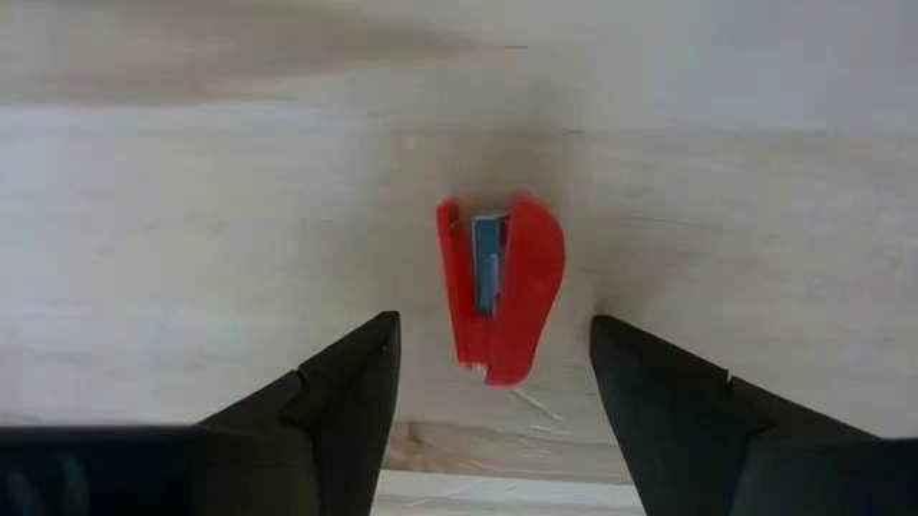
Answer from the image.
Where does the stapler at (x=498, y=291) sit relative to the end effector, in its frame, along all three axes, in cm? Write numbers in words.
Zero centimetres left, two centimetres up, one centimetre back.
